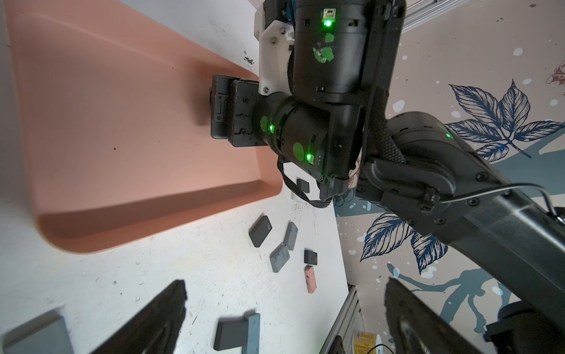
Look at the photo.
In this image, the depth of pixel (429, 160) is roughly 13 cm.
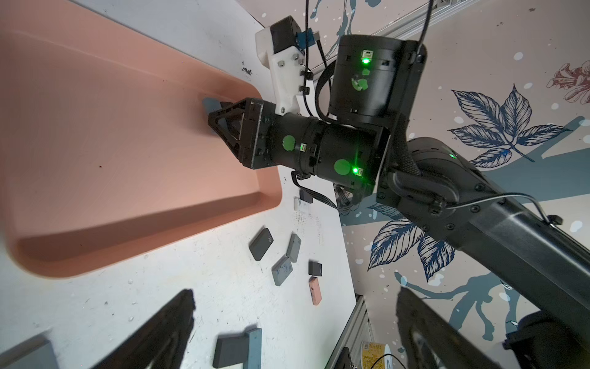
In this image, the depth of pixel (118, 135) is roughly 20 cm.
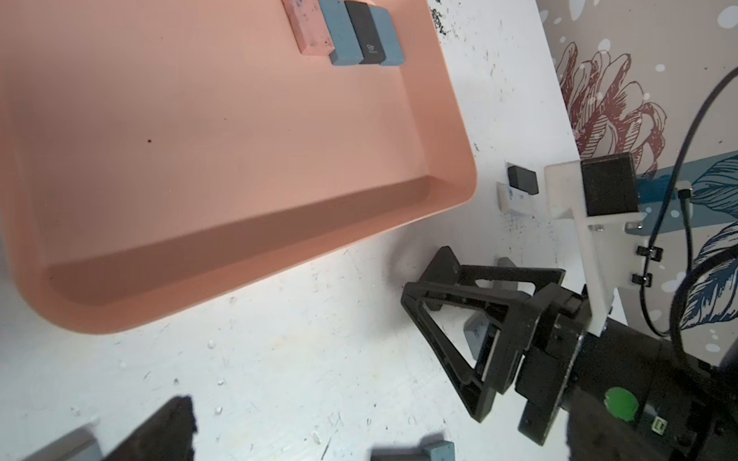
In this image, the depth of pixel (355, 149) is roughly 27 cm.
